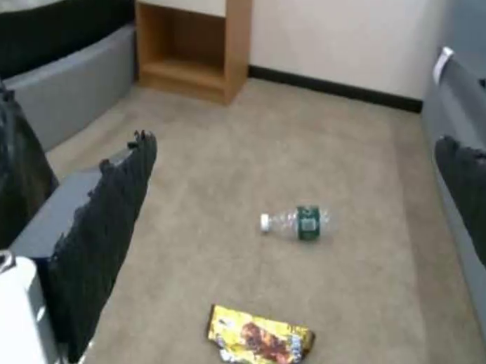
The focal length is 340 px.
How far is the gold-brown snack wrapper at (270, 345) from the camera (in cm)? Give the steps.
Actual span ≈ 18.8 cm
Edge pixels: (208, 330), (306, 354)
Span in pixels = √((306 - 208)² + (354 - 330)²) = 101 px
Distance = focal length × actual span / span in pixels = 340 × 18.8 / 101 = 63.3 cm
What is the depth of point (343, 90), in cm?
162.9
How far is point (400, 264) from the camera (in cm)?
85.4
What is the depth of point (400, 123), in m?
1.482
